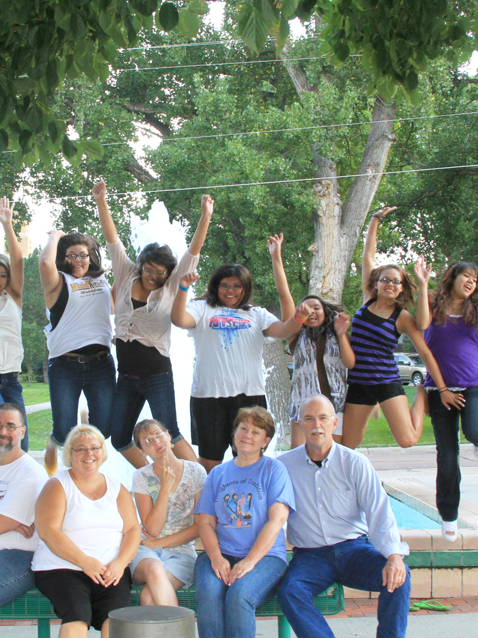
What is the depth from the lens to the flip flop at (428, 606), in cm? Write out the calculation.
Edges: (409, 605), (452, 606)
Physical size across the view ≈ 27.7 cm
Size in the image = √((452 - 409)² + (606 - 605)²) = 43 px
Focal length ≈ 750 px
Depth = focal length × physical size / size in the image = 750 × 27.7 / 43 = 483.1 cm
